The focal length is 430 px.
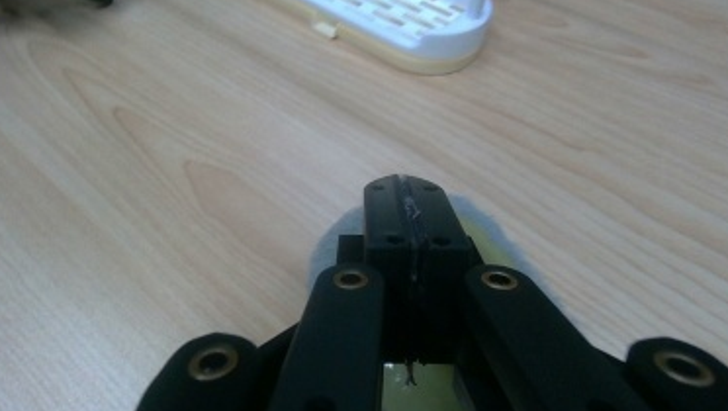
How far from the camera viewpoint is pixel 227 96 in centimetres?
22.6

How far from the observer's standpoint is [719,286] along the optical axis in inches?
6.94

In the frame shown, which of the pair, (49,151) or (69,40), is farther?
(69,40)

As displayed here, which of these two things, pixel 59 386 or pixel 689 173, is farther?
pixel 689 173

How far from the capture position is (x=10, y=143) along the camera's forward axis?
0.206 metres

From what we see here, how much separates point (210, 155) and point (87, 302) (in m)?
0.081

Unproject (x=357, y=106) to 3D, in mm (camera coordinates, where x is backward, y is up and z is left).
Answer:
(-225, 53, 4)

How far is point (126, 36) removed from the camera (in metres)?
0.252

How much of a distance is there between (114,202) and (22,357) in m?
0.068

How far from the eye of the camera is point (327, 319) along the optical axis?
2.59 inches

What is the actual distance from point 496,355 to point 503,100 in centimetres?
19.3

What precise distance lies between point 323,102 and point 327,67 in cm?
2.8

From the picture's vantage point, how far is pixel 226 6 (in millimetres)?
270

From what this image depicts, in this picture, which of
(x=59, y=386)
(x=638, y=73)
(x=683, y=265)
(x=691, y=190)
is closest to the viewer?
(x=59, y=386)

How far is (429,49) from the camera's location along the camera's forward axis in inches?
8.90

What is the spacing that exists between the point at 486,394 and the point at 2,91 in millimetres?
283

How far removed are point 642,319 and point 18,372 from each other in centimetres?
23.4

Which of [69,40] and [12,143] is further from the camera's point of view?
[69,40]

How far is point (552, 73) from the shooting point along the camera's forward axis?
0.242 m

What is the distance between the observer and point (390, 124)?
219mm

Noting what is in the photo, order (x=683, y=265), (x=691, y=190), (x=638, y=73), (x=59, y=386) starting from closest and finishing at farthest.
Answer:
1. (x=59, y=386)
2. (x=683, y=265)
3. (x=691, y=190)
4. (x=638, y=73)

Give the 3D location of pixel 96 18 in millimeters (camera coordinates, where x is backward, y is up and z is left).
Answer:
(-261, 118, 169)

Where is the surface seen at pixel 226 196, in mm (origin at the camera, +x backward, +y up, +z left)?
(-193, 4, 63)
